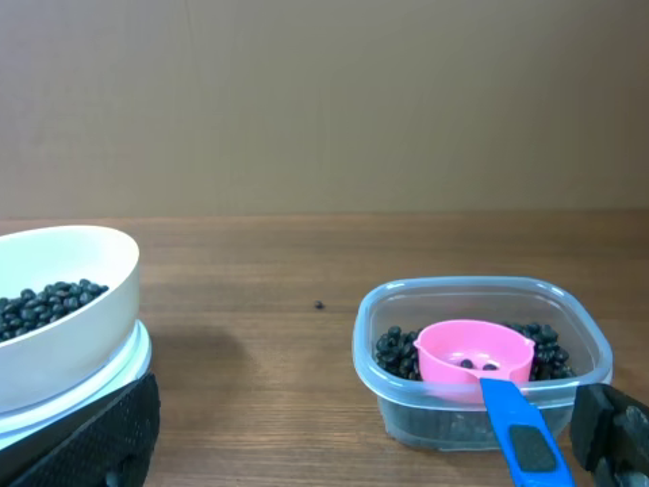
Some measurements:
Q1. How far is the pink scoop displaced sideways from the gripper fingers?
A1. Right: 5.7 centimeters

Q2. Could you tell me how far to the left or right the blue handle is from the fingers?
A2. Right: 6.8 centimeters

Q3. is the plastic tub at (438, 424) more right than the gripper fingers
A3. Yep

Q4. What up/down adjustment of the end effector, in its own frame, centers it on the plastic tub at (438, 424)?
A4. Down: 13.8 centimeters

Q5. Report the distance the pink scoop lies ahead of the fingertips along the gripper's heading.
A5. 18.7 centimeters

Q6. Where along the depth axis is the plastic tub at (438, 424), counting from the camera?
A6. 26.4 centimeters

